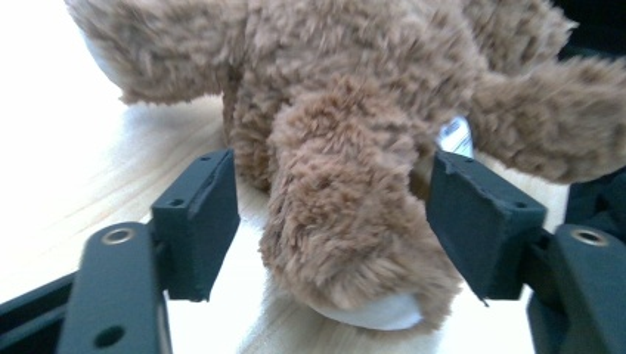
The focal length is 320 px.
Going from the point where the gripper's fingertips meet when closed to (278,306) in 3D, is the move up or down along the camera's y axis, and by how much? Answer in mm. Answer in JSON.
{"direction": "down", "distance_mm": 59}

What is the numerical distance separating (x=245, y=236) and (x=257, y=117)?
64 millimetres

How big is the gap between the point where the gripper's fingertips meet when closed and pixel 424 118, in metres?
0.06

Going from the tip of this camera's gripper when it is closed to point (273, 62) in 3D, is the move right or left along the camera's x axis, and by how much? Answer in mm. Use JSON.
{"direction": "left", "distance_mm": 29}

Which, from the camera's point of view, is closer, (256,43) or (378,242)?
(378,242)

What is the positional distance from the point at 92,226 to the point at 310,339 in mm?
124

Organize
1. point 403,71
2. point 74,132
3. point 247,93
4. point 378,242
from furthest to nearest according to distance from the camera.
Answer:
point 74,132 > point 247,93 > point 403,71 > point 378,242

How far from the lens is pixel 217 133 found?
218mm

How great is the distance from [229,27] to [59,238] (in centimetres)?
13.6

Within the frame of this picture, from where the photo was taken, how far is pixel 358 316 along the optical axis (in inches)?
5.17

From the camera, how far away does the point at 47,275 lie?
0.15 m

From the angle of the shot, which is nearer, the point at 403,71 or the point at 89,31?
the point at 403,71

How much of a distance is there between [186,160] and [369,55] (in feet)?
0.42

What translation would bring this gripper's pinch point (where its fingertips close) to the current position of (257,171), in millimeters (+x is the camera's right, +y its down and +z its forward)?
(-42, -5, 75)

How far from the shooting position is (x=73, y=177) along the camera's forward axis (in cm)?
18.0

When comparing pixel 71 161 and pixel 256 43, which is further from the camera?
pixel 71 161

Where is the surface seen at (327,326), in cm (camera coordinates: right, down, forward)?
(0.7, 7.0, 14.9)

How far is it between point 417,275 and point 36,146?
22.3 cm

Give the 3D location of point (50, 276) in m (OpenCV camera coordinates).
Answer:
(-0.120, 0.046, 0.146)

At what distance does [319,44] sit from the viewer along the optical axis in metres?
0.15

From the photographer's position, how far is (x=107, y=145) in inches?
7.79

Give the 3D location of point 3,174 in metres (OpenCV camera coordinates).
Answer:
(-0.170, -0.001, 0.175)

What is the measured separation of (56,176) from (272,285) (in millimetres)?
137

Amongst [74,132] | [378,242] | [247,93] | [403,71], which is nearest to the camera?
[378,242]

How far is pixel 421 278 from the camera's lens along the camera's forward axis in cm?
11.4

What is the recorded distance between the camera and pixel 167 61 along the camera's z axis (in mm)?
173

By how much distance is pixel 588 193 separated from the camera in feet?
0.80
